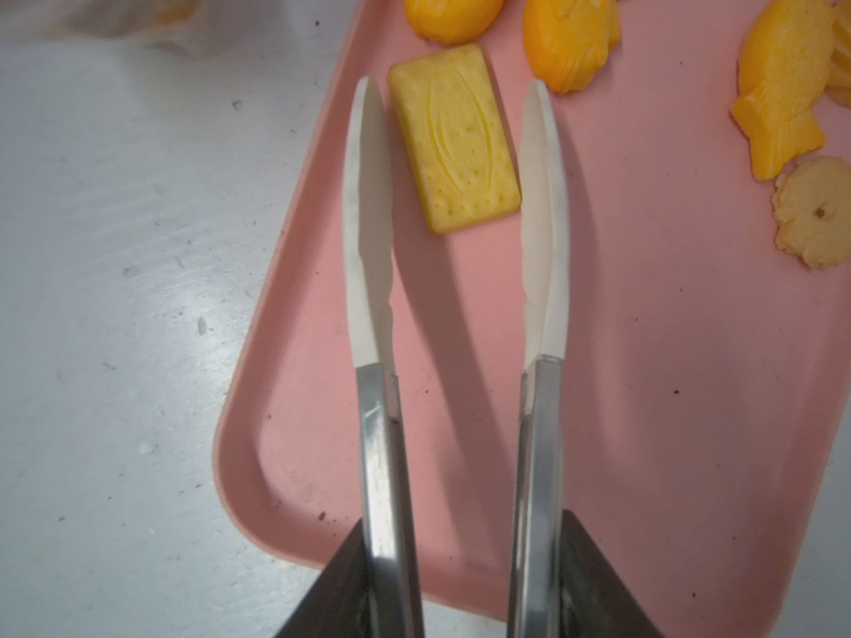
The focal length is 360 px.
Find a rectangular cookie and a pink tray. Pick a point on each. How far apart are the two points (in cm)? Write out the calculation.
Rectangular cookie: at (453, 147), depth ≈ 12.9 cm
Pink tray: at (652, 386), depth ≈ 14.5 cm
Difference across the image ≈ 11.6 cm
Depth difference = 14.5 - 12.9 = 1.6 cm
Total distance = √(difference across the image² + depth difference²) = √(11.6² + 1.6²) = 11.7 cm
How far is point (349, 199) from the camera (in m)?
0.10
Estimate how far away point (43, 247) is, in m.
0.13
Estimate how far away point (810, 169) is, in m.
0.15
